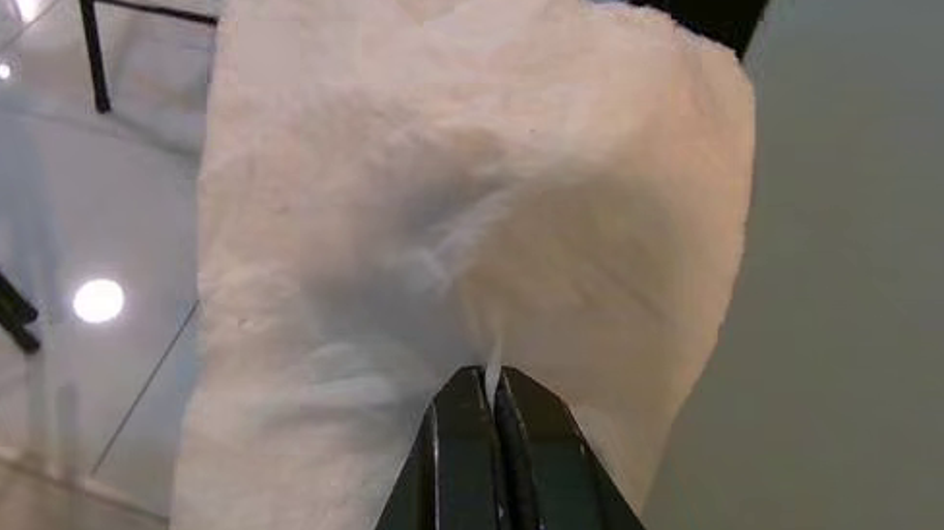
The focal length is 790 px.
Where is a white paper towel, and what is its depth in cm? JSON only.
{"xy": [459, 173], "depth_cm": 11.0}
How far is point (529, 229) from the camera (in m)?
0.107
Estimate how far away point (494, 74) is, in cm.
10.5
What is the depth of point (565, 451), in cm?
8.5
